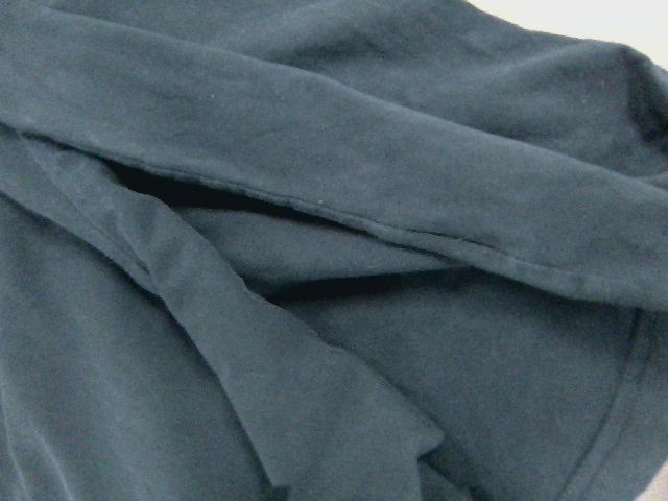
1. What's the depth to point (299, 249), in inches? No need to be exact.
7 in.
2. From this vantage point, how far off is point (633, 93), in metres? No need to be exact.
0.18 m.
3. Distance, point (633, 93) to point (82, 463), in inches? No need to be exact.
9 in.
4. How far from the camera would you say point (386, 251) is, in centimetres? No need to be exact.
17 cm.
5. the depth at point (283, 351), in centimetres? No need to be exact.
16 cm.
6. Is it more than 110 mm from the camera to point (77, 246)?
Yes.
